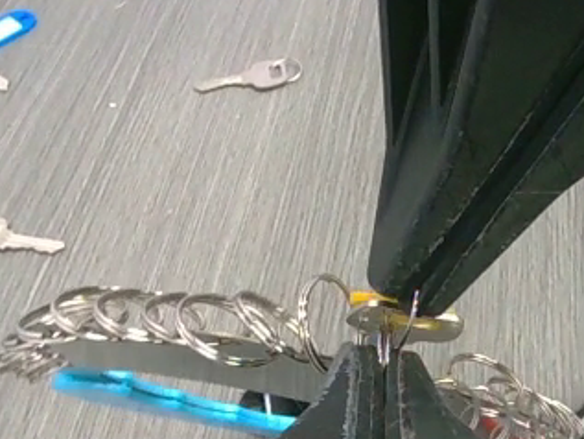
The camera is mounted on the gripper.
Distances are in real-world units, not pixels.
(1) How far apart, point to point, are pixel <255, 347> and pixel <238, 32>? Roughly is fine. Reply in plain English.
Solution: Pixel <255, 347> and pixel <238, 32> are 32 cm apart.
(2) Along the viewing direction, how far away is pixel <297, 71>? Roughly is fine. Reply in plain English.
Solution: The camera sees pixel <297, 71> at a depth of 42 cm.
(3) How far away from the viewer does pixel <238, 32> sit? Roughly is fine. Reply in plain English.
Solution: Measured from the camera, pixel <238, 32> is 45 cm away.
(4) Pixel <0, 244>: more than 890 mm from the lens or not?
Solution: no
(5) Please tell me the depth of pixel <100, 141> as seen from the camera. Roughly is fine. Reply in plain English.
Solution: Relative to the camera, pixel <100, 141> sits at a depth of 41 cm.
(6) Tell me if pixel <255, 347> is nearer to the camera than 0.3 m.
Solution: yes
